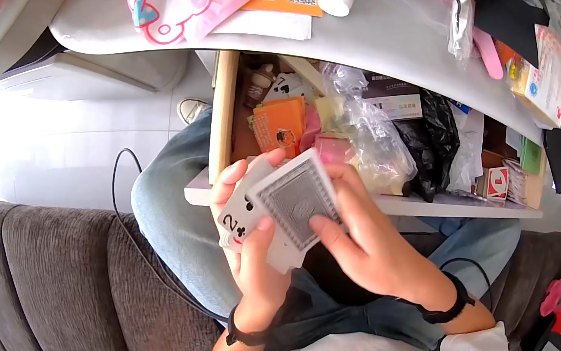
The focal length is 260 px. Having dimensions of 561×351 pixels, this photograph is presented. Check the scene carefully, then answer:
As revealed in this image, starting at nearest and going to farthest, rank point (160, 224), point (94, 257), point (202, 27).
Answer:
point (202, 27), point (160, 224), point (94, 257)

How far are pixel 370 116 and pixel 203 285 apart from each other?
291mm

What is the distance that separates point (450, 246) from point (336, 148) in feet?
1.158

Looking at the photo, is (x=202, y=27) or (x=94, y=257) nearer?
(x=202, y=27)

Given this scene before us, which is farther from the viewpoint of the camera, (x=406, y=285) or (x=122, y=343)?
(x=122, y=343)

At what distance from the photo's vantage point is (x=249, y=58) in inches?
11.94

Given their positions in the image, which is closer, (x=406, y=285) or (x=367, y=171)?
(x=406, y=285)

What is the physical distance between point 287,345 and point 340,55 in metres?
0.388

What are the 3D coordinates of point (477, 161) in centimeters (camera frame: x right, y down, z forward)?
(31.8, -3.0, 32.0)

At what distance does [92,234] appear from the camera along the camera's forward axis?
0.346 metres

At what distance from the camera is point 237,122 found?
0.327 metres

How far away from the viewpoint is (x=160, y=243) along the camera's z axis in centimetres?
27.6

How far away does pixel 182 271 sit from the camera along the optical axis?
28.6 centimetres

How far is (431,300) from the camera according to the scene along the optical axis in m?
0.184

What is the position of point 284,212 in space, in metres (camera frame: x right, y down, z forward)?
(0.003, 0.028, 0.193)

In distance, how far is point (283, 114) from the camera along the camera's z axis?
1.002 feet

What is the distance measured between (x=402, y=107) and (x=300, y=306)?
27.8 cm

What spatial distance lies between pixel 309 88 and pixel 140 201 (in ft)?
0.845

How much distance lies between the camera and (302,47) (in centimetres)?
18.6

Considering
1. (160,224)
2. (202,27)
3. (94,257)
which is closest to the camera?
(202,27)

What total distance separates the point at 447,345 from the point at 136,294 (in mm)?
475

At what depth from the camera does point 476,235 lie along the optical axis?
38.8cm

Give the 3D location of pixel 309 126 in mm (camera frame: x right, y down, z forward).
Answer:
(37, -63, 323)
